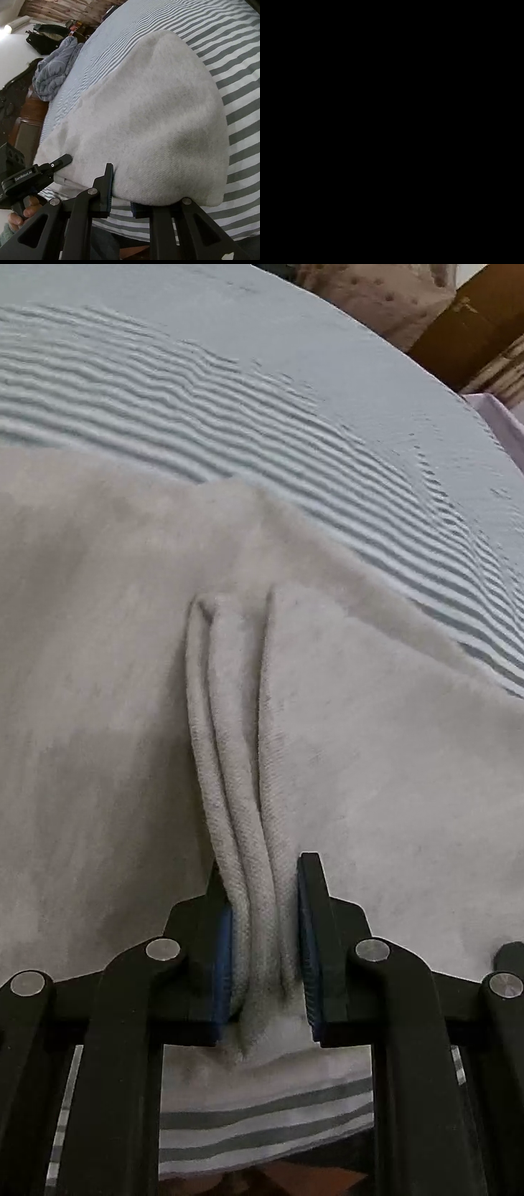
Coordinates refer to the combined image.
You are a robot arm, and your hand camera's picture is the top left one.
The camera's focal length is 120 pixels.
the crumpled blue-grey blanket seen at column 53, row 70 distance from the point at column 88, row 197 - 110.8 cm
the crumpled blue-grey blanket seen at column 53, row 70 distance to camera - 80.8 cm
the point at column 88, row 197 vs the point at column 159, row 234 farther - the point at column 88, row 197
